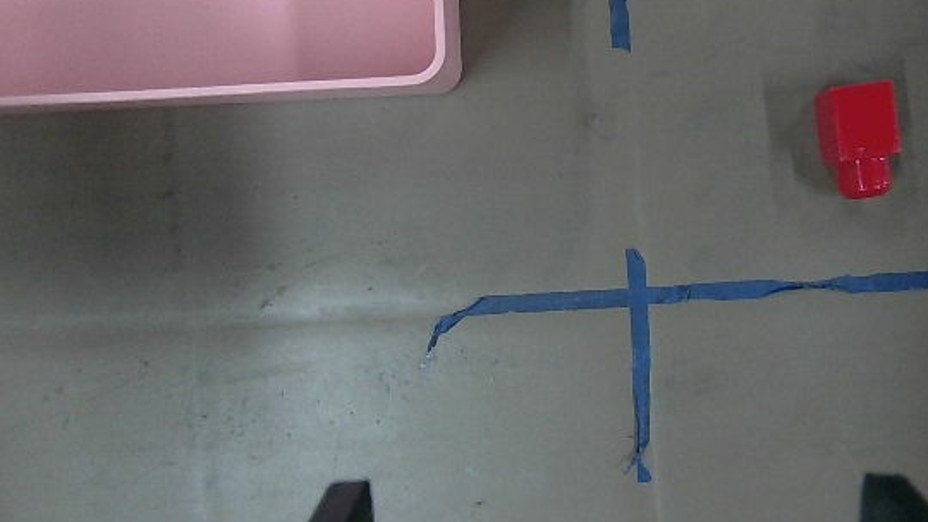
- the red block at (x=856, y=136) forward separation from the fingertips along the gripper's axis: 10 in.
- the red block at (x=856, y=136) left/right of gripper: Right.
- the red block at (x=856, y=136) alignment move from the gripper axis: 5 in to the right, then 3 in up.
